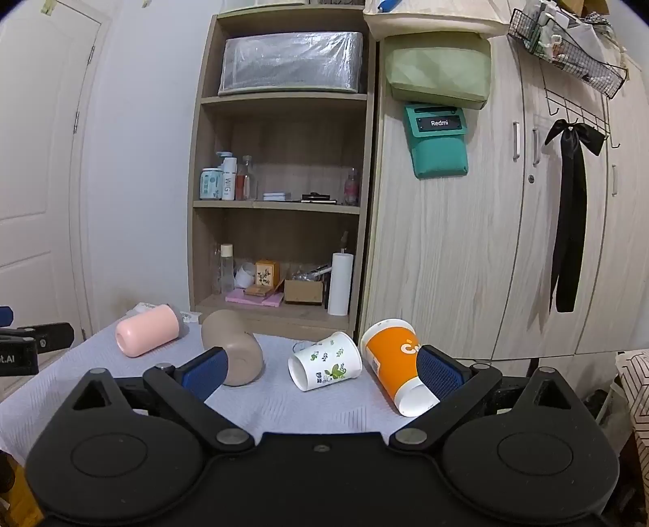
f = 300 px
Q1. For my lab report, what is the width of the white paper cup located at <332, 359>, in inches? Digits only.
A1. 2.2

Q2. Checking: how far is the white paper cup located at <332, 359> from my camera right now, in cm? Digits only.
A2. 38.1

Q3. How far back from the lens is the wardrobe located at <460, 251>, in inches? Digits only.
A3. 26.5

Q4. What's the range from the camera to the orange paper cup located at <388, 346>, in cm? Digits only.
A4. 39.6

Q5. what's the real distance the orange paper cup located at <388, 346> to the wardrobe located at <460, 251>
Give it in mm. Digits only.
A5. 405

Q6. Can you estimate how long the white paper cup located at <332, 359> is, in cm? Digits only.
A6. 10.0

